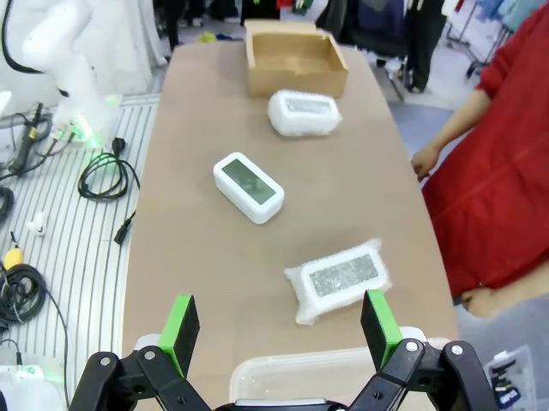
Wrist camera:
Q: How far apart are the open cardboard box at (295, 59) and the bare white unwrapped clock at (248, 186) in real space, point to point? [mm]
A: 505mm
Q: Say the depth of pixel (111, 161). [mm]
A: 751mm
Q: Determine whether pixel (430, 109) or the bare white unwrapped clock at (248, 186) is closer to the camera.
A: the bare white unwrapped clock at (248, 186)
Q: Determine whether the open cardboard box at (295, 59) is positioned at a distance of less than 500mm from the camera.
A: no
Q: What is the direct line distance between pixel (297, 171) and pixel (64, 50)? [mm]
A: 613mm
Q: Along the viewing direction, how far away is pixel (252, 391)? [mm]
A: 425mm
